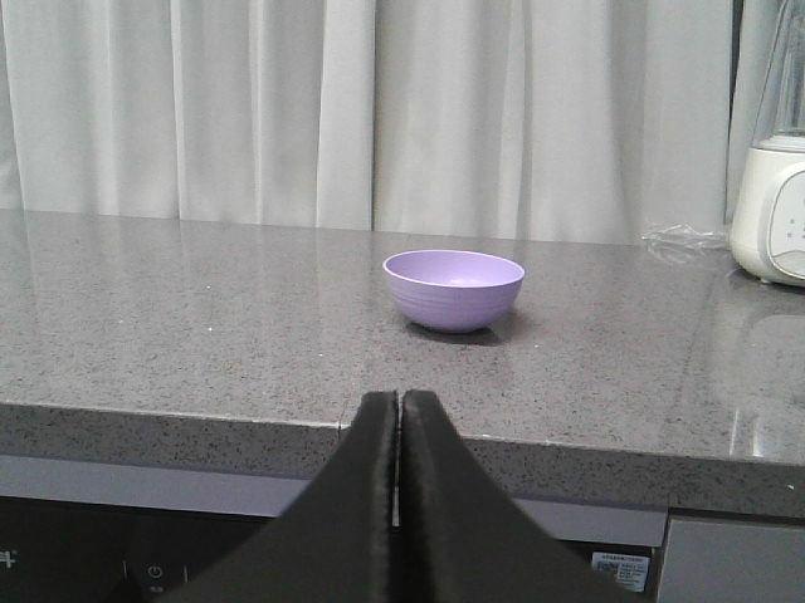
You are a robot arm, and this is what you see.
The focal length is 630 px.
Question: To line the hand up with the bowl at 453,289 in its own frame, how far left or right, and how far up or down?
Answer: 1.9 inches to the right, 5.0 inches down.

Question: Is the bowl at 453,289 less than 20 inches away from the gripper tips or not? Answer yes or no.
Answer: Yes.

